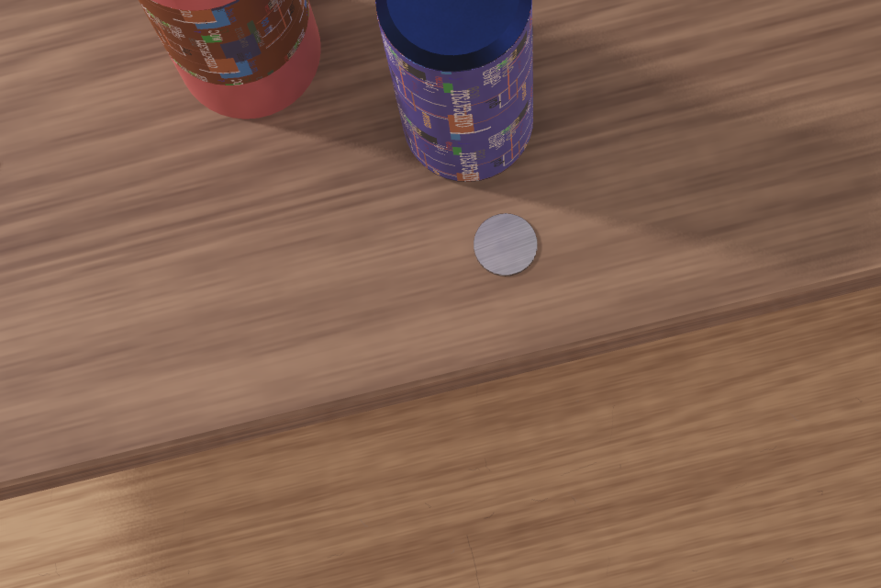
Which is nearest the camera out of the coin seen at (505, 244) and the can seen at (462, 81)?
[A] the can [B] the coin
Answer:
A
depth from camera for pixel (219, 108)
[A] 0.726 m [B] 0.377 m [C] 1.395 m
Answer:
A
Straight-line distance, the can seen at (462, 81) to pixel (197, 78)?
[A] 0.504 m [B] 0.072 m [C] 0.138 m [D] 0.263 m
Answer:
C
